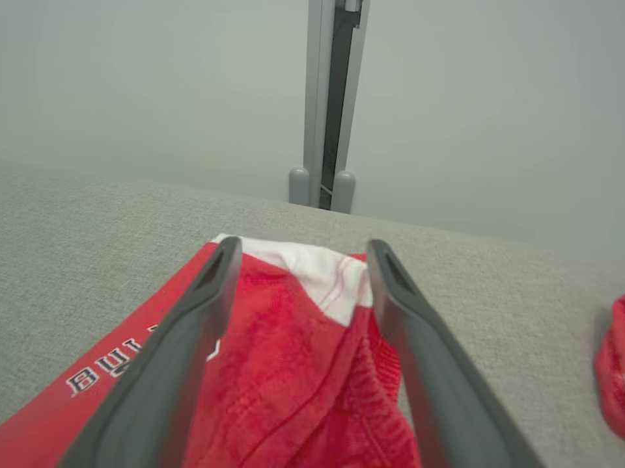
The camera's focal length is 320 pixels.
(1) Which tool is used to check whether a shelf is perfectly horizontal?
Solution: A spirit level
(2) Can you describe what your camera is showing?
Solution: Two dark gripper fingers reach toward a bunched red and white cloth on a grey textured surface, with a pale wall and grey metal posts behind it and another bit of red at the right edge.
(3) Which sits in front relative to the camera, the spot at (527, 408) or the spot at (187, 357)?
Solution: The closer one is the spot at (187, 357).
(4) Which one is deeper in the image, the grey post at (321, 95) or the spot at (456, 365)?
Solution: The grey post at (321, 95) lies farther out.
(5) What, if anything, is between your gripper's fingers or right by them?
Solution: Red and white fabric
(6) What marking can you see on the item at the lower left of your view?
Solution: It has white capital letters printed on it, beginning with "BU".
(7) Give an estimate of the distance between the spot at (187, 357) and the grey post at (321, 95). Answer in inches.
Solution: 19.7in
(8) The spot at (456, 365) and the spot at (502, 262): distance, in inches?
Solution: 8.9in or so.
